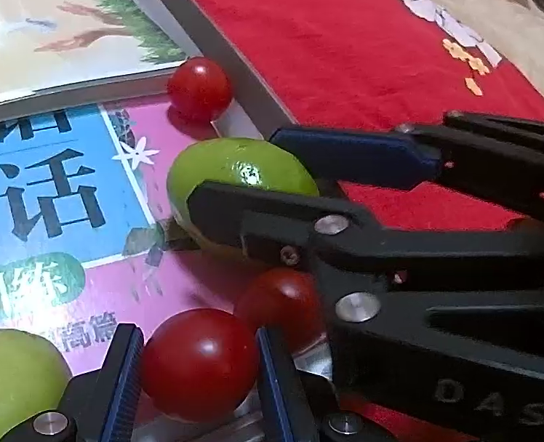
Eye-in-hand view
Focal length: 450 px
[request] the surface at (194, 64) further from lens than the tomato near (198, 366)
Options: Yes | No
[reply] Yes
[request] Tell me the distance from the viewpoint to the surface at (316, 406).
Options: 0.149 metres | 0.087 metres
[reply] 0.087 metres
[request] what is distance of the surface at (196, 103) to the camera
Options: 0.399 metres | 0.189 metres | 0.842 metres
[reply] 0.189 metres
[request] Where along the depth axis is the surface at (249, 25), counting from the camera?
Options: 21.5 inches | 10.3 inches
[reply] 10.3 inches
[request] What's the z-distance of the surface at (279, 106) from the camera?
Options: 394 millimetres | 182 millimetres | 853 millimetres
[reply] 182 millimetres
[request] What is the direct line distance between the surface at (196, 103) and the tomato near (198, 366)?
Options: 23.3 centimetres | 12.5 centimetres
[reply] 12.5 centimetres
